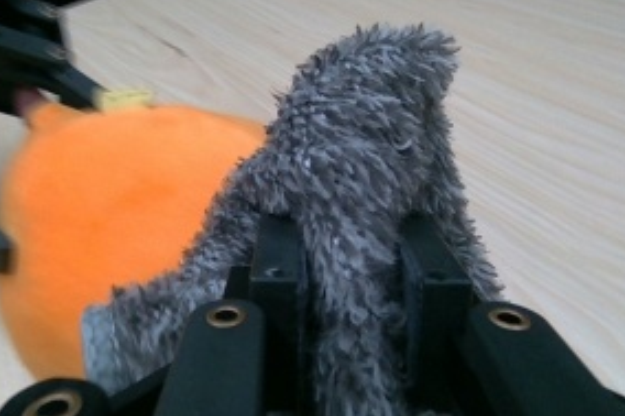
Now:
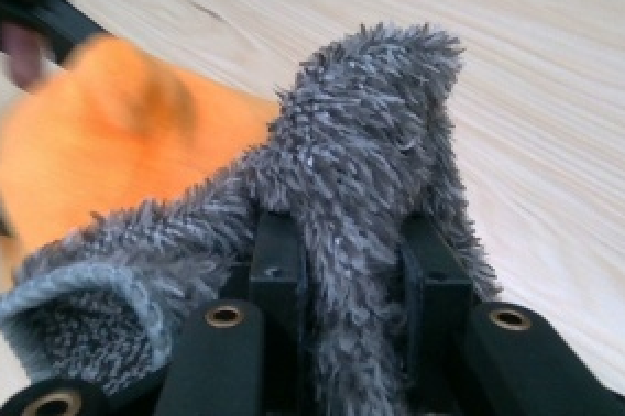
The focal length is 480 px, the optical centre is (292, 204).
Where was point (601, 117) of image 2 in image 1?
[523, 159]
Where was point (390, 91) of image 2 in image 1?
moved
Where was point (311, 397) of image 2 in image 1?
moved
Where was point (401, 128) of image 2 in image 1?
moved
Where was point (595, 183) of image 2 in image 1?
[513, 217]
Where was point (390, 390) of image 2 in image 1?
moved
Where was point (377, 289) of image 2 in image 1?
moved
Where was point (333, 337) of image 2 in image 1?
moved
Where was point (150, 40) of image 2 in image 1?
[117, 72]
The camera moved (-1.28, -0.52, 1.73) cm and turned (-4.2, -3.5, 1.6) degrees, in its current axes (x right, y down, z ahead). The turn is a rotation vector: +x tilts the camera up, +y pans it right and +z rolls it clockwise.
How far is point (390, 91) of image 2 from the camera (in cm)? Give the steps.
Match in image 1: it moved, so can't triangulate
Depth ≈ 9.0 cm
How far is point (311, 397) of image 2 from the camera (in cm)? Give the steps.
Match in image 1: it moved, so can't triangulate
Depth ≈ 7.9 cm
